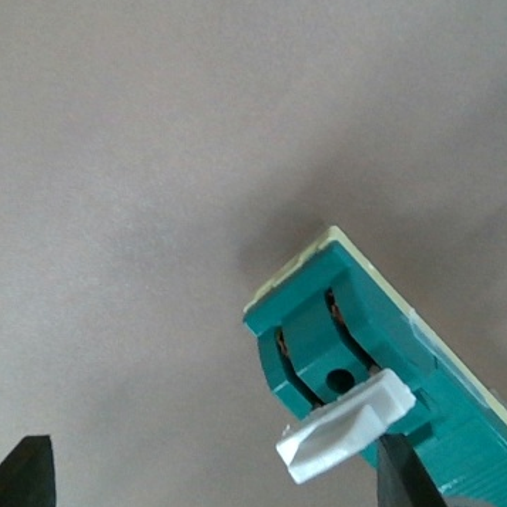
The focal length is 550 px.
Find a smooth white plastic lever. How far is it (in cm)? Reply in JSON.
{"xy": [344, 425], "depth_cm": 15.5}
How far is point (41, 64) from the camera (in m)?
0.201
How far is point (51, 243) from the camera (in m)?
0.223
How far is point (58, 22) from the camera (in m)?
0.195
